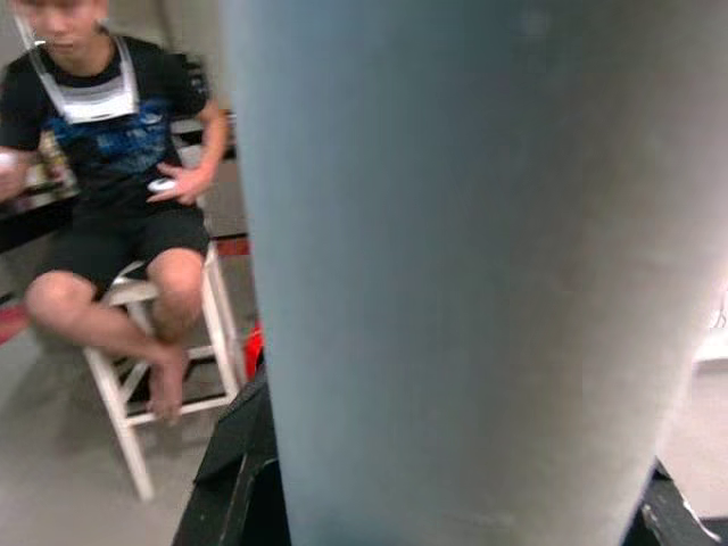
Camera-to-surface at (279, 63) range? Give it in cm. 4.7 cm
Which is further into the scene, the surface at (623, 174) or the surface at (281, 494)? the surface at (281, 494)
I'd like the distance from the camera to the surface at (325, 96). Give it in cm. 4.5 cm
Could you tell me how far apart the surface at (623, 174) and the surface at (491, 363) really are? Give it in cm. 2.4 cm
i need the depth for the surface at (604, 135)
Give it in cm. 4.2 cm
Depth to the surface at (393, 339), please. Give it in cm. 5.3 cm
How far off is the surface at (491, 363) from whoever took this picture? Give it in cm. 5.3 cm
